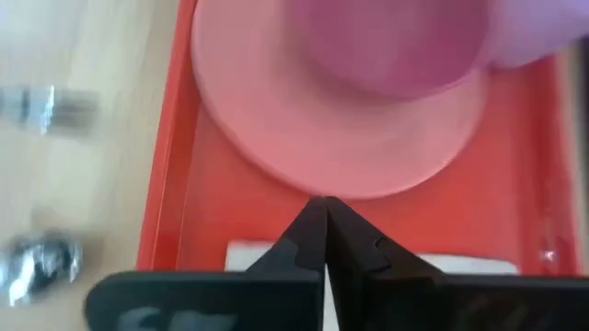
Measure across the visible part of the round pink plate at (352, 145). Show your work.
Real span ≈ 22.0 cm
Edge pixels: (193, 58), (456, 154)
Span in the image = √((456 - 193)² + (154 - 58)²) = 280 px
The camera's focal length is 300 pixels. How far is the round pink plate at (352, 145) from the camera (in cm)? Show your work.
Depth = focal length × real span / span in the image = 300 × 22.0 / 280 = 23.6 cm
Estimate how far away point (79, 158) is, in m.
0.207
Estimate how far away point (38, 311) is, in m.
0.187
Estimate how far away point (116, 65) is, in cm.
22.3
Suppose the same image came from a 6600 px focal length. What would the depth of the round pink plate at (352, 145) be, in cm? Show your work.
Depth = focal length × real span / span in the image = 6600 × 22.0 / 280 = 518.6 cm
